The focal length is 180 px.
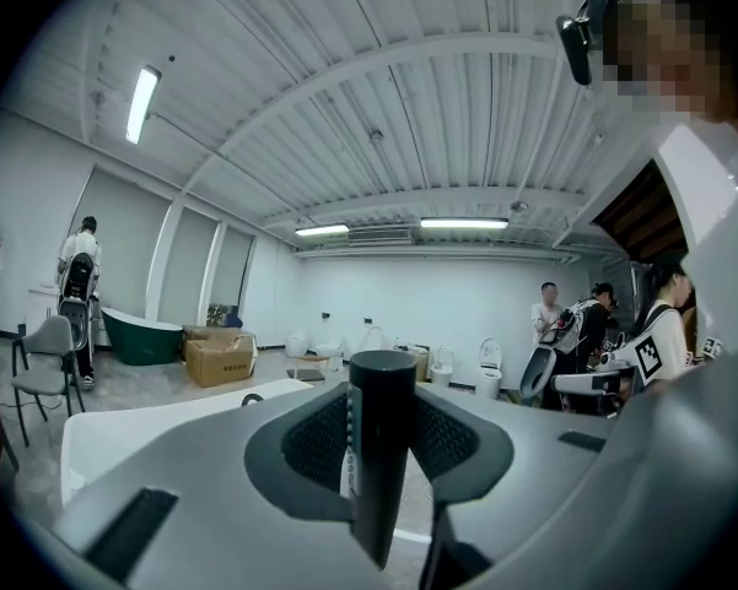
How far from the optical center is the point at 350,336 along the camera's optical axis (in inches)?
166.88

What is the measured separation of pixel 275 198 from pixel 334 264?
2.21 metres

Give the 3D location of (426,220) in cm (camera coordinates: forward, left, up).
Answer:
(241.9, -79.9, 104.3)

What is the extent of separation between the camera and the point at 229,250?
11.006ft

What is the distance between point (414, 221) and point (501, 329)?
2.56 metres

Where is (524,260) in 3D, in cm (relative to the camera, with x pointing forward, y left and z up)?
(297.1, -304.1, 66.2)

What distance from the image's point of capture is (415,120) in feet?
4.27

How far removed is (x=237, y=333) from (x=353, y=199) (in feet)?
8.70

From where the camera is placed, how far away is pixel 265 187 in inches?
87.93

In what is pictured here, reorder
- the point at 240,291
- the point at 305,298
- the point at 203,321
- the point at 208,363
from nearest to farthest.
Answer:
the point at 208,363, the point at 203,321, the point at 240,291, the point at 305,298

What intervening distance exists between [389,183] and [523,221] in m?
2.19

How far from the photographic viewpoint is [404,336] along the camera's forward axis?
376.0 centimetres

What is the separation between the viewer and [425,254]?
12.201 ft

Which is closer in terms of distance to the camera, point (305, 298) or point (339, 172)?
point (339, 172)

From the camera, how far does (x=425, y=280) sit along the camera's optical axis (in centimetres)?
375.6

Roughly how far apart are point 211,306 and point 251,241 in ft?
5.50

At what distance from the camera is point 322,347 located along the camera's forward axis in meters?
3.66

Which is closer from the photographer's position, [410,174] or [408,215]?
[410,174]

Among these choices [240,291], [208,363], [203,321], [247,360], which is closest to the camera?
[208,363]

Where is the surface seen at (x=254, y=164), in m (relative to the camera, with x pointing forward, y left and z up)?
(2.008, 1.567, 1.760)

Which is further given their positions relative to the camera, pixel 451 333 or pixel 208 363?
pixel 451 333

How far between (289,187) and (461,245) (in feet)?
10.68

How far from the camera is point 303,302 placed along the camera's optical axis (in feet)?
16.15
